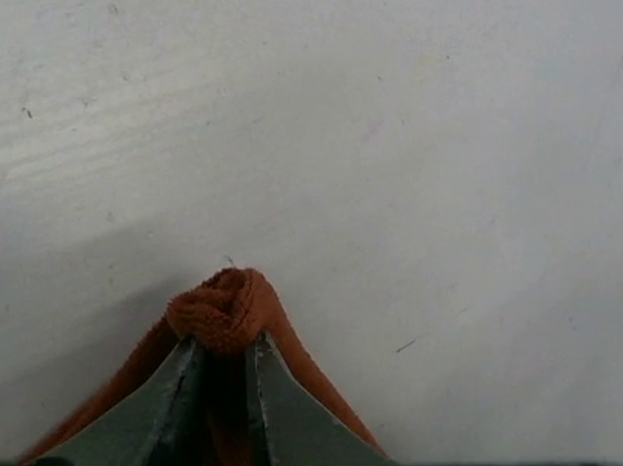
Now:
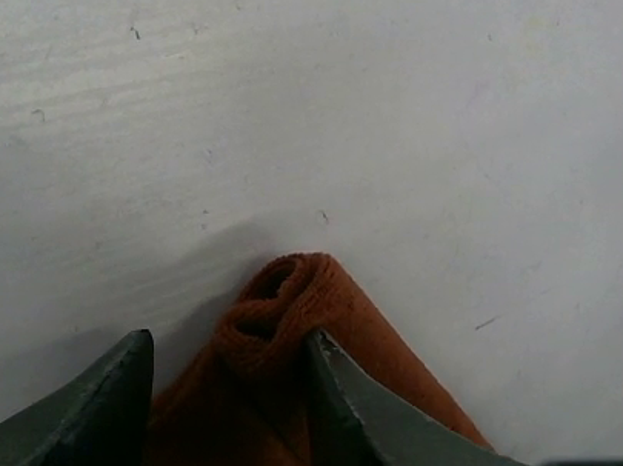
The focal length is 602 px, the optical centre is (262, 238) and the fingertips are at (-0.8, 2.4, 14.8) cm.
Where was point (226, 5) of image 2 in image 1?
[113, 78]
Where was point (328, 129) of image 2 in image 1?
[225, 180]
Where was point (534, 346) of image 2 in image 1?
[459, 363]
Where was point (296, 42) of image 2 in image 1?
[185, 103]
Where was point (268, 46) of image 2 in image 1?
[158, 110]
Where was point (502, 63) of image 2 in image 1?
[395, 101]
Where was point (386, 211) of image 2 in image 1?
[292, 249]
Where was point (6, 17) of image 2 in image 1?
out of view
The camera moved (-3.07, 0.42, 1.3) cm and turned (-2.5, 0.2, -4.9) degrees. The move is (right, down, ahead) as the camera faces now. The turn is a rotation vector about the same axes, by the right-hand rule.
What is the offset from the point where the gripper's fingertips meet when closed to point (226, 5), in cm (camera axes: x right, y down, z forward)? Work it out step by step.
Match in image 1: (113, 78)
Lens distortion: small
Without the rotation = (113, 78) rotated by (2.5, -0.2, 4.9) degrees = (124, 37)
Shift in x = 124 - 226 = -102 px
Pixels from centre = 124 - 262 = -138 px
Depth = (focal length · move right - pixels from centre · move ahead) / shift = (602 · (-3.07) - (-138) · 1.3) / (-102) = (-1848.14 - (-179.4)) / (-102) = -1668.74 / (-102) = 16.4 cm
Right of the camera = (x - centre x) · depth / focal length = (226 - 262) · 16.4 / 602 = -1.0 cm
Down from the camera = (y - centre y) · depth / focal length = (5 - 238) · 16.4 / 602 = -6.3 cm
From the fingertips = (right, down, depth) - fingertips = (-1.0, -6.3, 16.4) - (-0.8, 2.4, 14.8) = (-0.2, -8.7, 1.6) cm
Would closing now pinch that exact spot? no
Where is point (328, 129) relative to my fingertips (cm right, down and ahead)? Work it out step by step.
Match in image 1: (225, 180)
Lens distortion: small
Without the rotation = (225, 180) rotated by (2.5, -0.2, 4.9) degrees = (229, 150)
Shift in x = 229 - 328 = -99 px
Pixels from centre = 229 - 262 = -33 px
Depth = (focal length · move right - pixels from centre · move ahead) / shift = (602 · (-3.07) - (-33) · 1.3) / (-99) = (-1848.14 - (-42.9)) / (-99) = -1805.24 / (-99) = 18.2 cm
Right of the camera = (x - centre x) · depth / focal length = (328 - 262) · 18.2 / 602 = 2.0 cm
Down from the camera = (y - centre y) · depth / focal length = (129 - 238) · 18.2 / 602 = -3.3 cm
From the fingertips = (right, down, depth) - fingertips = (2.0, -3.3, 18.2) - (-0.8, 2.4, 14.8) = (2.8, -5.7, 3.4) cm
Would closing now pinch that exact spot? no
